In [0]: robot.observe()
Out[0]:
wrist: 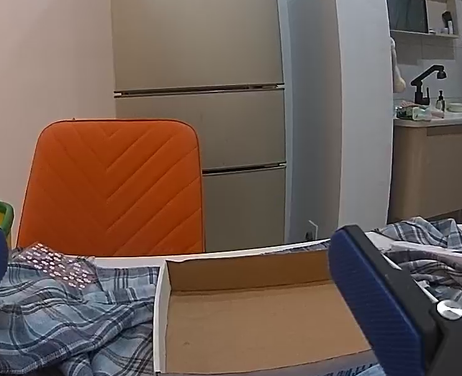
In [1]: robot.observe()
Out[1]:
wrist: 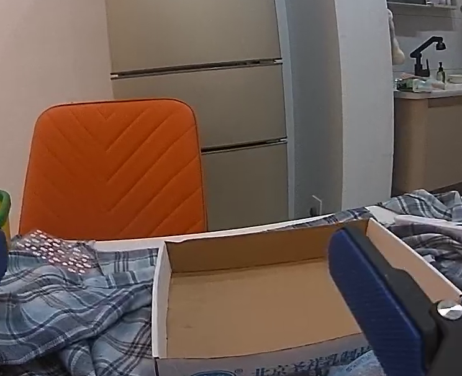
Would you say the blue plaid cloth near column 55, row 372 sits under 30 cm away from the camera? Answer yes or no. Yes
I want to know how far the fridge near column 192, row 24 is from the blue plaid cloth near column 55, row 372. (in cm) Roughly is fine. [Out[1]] Approx. 100 cm
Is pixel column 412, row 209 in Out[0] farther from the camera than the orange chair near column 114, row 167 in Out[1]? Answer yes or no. Yes
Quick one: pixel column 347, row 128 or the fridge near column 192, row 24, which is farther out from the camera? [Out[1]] Pixel column 347, row 128
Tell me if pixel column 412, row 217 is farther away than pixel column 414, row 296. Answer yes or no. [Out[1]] Yes
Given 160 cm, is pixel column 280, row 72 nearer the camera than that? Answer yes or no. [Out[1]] Yes
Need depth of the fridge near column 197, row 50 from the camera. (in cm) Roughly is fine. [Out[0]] Approx. 106 cm
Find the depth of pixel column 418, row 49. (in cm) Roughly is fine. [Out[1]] Approx. 167 cm
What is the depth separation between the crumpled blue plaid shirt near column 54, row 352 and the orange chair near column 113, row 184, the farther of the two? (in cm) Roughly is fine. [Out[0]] Approx. 45 cm
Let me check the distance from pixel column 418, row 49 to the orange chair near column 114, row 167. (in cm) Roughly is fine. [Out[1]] Approx. 166 cm
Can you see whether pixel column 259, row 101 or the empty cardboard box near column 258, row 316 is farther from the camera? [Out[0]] Pixel column 259, row 101
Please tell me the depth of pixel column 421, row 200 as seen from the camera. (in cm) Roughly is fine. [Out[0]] Approx. 148 cm
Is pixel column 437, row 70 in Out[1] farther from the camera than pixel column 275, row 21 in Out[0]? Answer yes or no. Yes
